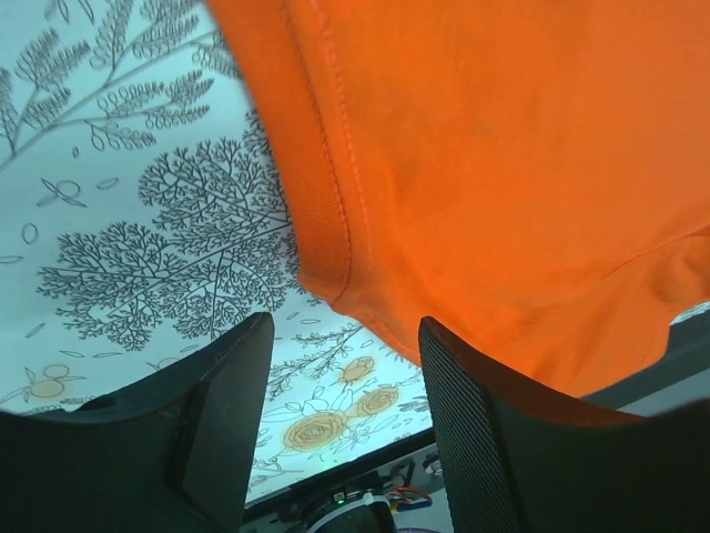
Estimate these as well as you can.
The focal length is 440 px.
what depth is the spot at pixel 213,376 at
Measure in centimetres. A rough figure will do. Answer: ~9 centimetres
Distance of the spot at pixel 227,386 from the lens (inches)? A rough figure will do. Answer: ~4 inches
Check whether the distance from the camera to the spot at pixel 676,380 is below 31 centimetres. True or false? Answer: false
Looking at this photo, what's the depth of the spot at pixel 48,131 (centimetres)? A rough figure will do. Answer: ~12 centimetres
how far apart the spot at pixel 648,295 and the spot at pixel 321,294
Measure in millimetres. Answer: ~221 millimetres
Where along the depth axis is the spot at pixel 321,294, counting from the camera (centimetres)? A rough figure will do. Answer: ~18 centimetres
